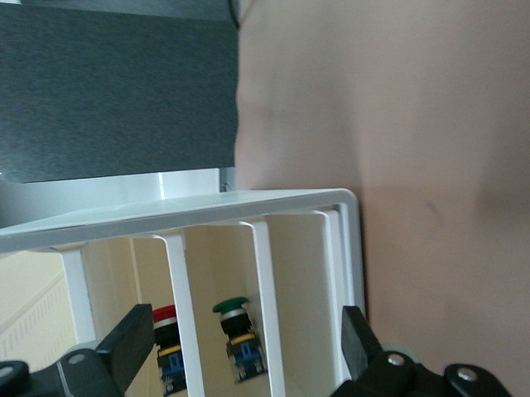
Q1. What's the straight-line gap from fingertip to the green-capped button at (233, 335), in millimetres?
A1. Looks like 171 millimetres.

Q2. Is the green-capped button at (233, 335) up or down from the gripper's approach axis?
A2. Move down.

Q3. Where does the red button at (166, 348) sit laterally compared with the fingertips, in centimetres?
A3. Around 8.5 centimetres left.

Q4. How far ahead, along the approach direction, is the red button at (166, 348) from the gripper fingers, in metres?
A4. 0.128 metres more.

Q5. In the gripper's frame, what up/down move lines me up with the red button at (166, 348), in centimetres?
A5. You'd move 8.7 centimetres down.

